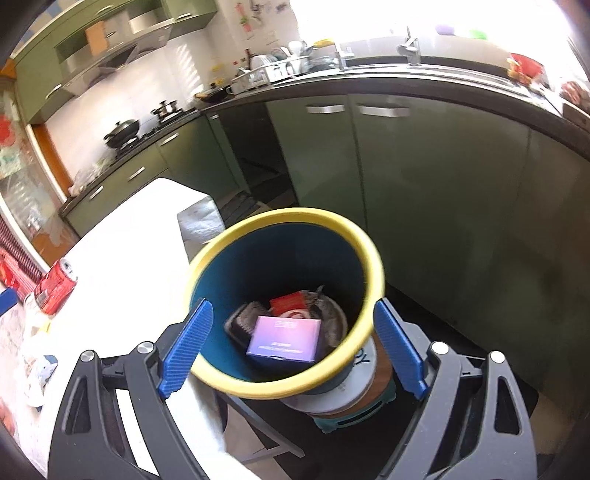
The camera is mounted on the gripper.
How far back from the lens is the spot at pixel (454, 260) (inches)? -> From the lens, the spot at pixel (454, 260) is about 18.5 inches away.
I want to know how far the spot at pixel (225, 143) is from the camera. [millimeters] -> The spot at pixel (225, 143) lies at roughly 1341 millimeters from the camera.
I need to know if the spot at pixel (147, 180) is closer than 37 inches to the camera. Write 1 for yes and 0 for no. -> 0
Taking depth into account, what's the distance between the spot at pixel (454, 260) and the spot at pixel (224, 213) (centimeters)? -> distance from the spot at pixel (454, 260) to the spot at pixel (224, 213) is roughly 150.2 centimeters
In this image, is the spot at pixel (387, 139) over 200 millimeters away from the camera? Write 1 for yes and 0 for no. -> 1
